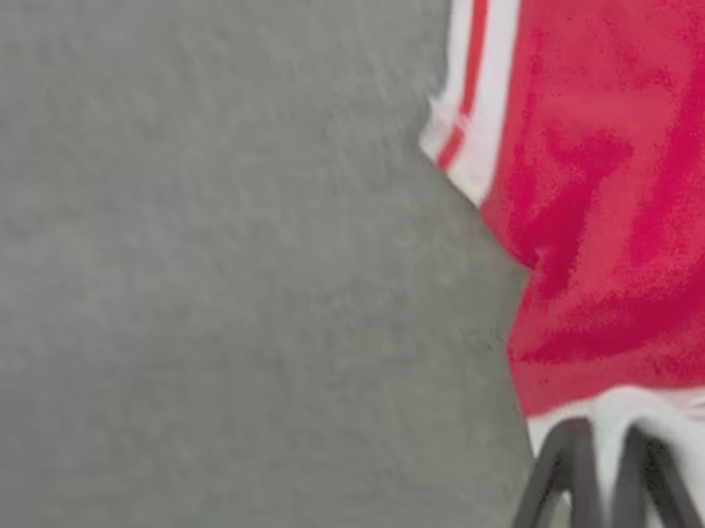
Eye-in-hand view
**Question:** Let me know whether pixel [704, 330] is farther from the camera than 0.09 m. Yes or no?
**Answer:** yes

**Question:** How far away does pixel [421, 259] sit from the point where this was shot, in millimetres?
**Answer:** 194 mm

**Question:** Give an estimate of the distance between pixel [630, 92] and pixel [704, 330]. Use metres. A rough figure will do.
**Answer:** 0.06 m

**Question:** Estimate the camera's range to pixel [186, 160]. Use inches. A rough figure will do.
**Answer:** 8 in

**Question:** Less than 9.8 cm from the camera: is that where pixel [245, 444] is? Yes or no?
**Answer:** no

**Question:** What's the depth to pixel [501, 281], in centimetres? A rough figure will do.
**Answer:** 19 cm

